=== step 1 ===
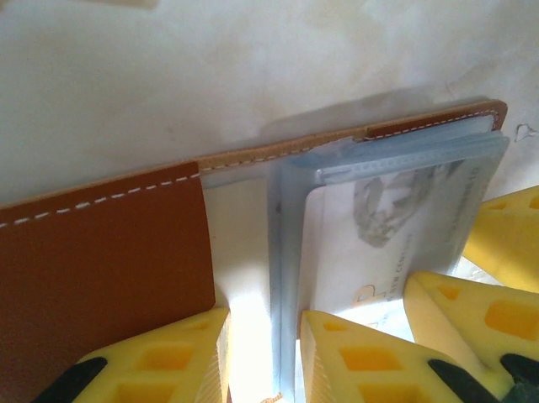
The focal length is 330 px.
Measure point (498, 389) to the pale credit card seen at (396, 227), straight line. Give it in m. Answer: 0.04
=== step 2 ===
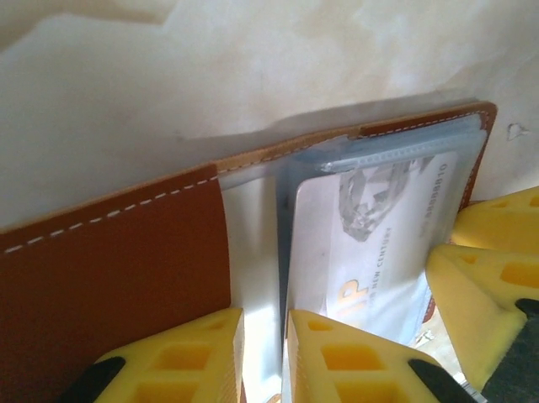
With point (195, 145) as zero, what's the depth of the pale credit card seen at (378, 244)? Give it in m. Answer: 0.02
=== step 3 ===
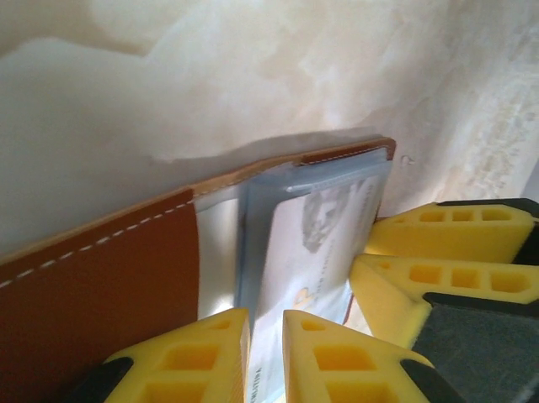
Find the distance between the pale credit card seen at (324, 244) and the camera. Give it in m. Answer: 0.11
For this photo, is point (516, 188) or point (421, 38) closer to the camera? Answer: point (421, 38)
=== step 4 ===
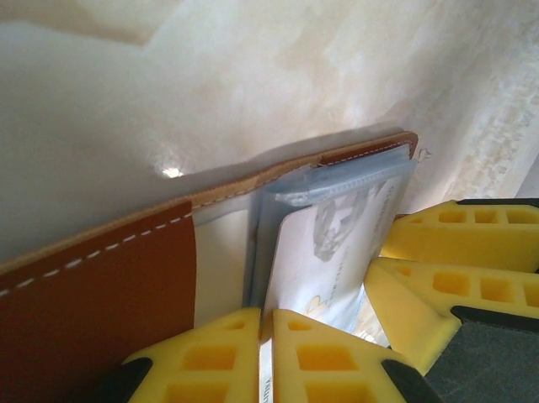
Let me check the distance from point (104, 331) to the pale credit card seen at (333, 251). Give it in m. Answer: 0.06
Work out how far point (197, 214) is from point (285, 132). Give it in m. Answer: 0.03
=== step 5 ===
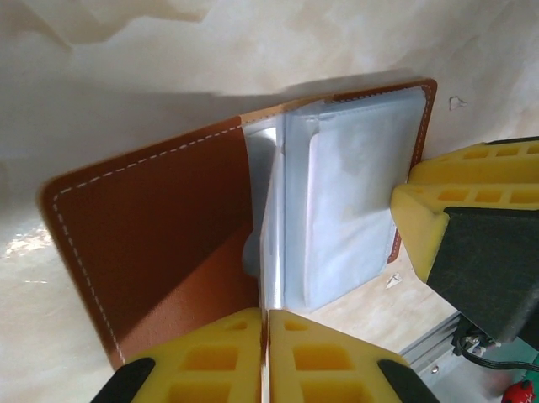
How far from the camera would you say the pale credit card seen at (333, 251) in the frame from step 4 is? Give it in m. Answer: 0.10
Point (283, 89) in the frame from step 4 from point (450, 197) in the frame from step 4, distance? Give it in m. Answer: 0.19
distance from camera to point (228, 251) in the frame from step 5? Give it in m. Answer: 0.13
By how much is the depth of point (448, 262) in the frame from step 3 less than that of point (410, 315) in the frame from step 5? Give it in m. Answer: 0.14
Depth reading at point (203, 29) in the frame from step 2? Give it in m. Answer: 0.06
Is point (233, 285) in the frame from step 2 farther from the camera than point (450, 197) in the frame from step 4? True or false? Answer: False
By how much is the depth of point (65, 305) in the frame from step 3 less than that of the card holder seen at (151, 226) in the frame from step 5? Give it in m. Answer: 0.04
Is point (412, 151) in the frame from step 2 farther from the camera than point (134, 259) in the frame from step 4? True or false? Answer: True
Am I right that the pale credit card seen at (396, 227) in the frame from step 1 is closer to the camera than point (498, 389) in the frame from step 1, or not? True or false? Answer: False
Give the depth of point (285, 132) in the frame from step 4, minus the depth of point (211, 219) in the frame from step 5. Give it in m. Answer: -0.04
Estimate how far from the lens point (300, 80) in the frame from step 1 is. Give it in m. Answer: 0.07
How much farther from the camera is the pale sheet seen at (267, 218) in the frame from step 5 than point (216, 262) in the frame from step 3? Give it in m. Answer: 0.03
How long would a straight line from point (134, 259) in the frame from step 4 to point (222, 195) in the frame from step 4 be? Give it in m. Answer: 0.02
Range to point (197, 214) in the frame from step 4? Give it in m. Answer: 0.07
